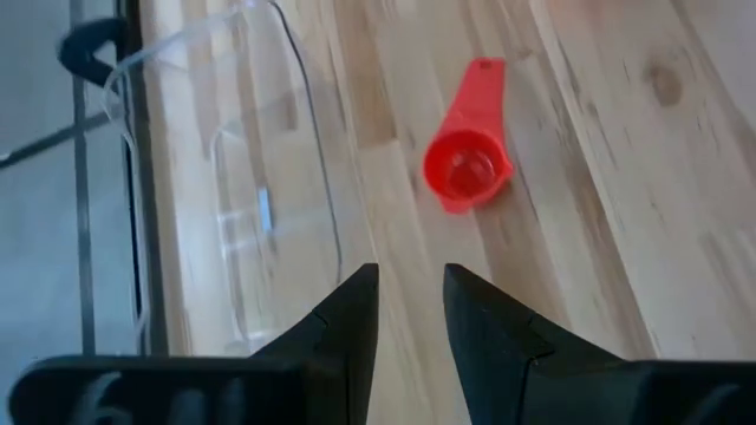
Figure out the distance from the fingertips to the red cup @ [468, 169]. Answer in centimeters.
20.9
